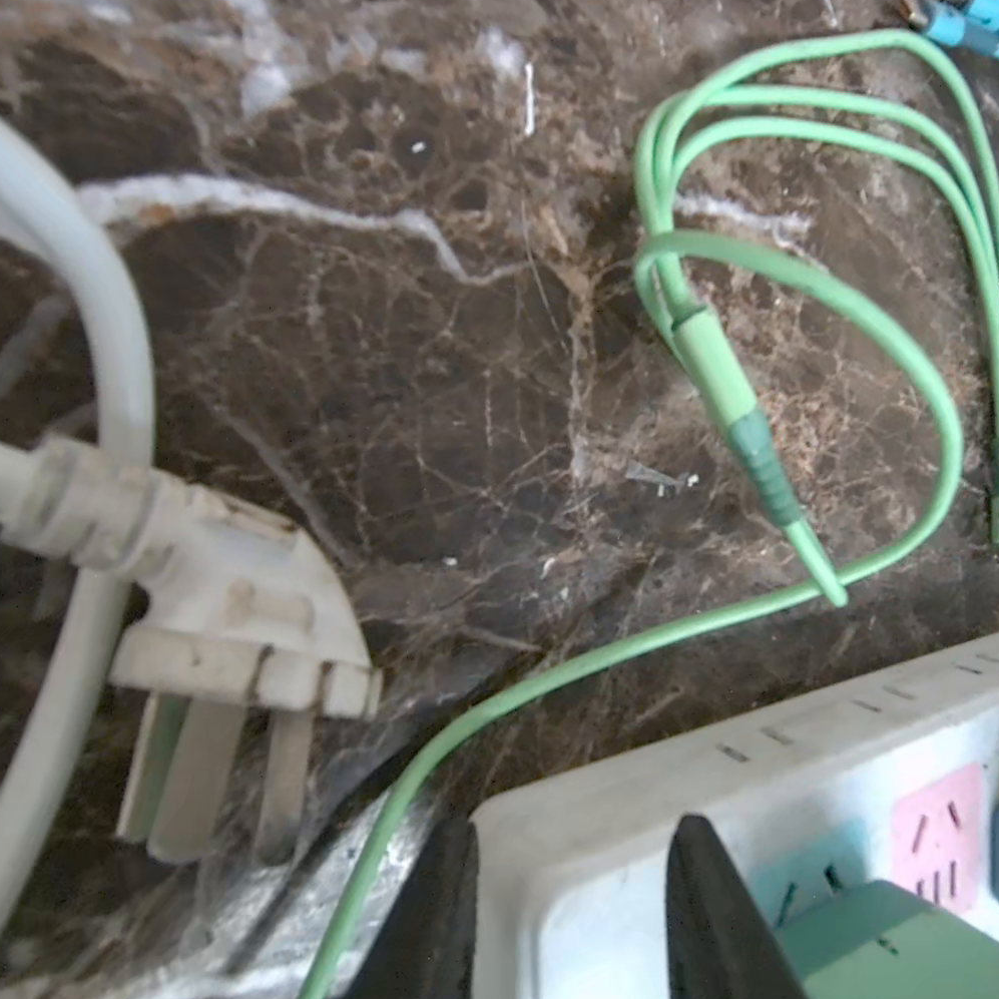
1. how much distance between gripper fingers and the white power strip
69 millimetres.
